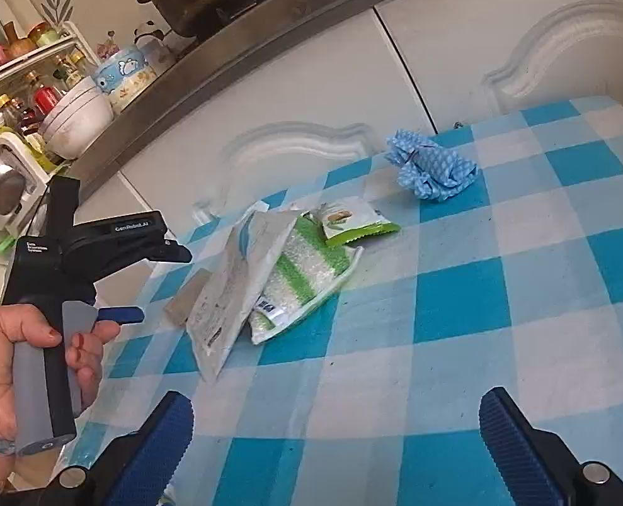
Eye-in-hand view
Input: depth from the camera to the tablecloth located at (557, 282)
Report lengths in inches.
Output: About 7.2 in.
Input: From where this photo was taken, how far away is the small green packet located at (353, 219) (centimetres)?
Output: About 29.5 cm.
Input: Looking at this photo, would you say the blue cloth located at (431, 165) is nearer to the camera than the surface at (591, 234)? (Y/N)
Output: N.
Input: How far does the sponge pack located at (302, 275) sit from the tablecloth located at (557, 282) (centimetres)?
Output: About 16.8 cm.
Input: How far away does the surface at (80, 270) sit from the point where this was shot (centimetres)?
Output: About 24.9 cm.
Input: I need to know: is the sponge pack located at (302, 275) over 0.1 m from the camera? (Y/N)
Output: Y.
